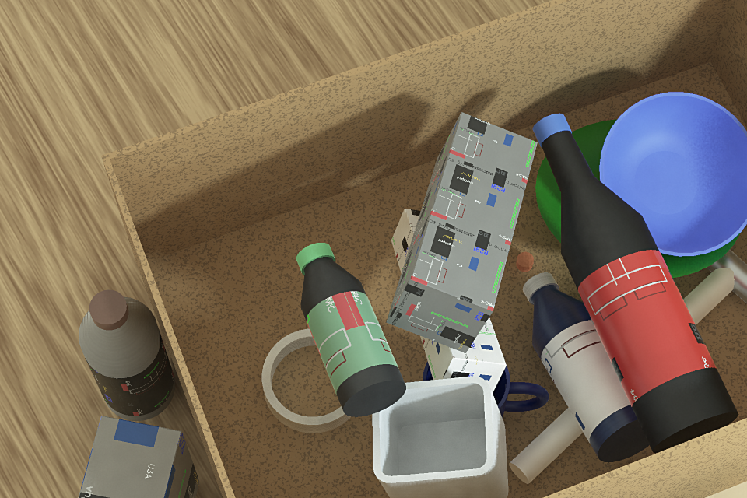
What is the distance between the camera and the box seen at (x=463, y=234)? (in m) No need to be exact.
1.3
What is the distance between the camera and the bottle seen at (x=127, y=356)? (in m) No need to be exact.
1.4
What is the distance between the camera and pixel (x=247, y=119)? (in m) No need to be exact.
1.4
